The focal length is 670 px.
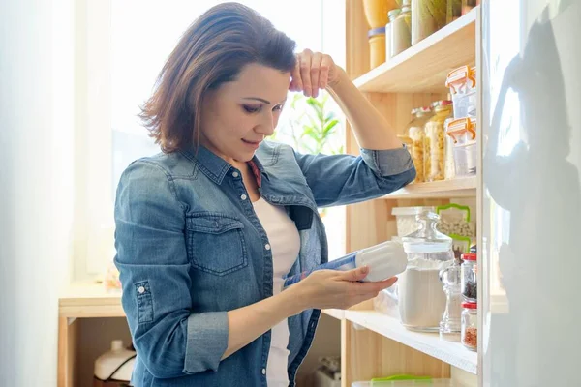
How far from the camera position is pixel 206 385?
1067 millimetres

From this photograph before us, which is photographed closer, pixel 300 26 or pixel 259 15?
pixel 259 15

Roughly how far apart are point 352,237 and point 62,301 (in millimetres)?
868

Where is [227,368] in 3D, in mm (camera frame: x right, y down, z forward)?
(-103, 284, 1086)

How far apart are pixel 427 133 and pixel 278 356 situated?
58cm

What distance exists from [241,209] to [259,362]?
0.26 meters

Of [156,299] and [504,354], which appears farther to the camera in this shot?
[156,299]

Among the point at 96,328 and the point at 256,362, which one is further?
the point at 96,328

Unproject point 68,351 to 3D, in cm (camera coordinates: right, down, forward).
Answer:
(-65, 46, 196)

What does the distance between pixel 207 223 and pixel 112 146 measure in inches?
60.4

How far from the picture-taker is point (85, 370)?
7.64 feet

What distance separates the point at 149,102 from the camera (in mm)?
1161

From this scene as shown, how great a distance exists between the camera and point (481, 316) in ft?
3.23

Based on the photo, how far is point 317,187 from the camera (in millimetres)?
1359

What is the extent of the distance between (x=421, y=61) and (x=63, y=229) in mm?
1309

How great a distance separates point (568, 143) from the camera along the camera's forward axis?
0.63 m

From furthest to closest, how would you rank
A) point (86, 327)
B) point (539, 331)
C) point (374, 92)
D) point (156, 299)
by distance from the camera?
point (86, 327) → point (374, 92) → point (156, 299) → point (539, 331)

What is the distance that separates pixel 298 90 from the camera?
1.20 m

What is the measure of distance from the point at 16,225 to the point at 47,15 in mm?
755

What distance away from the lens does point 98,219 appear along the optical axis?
245 centimetres

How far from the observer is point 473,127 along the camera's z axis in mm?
1195

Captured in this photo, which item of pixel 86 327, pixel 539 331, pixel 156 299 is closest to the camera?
pixel 539 331

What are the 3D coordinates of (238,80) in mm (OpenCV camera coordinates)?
(-84, -182, 1078)
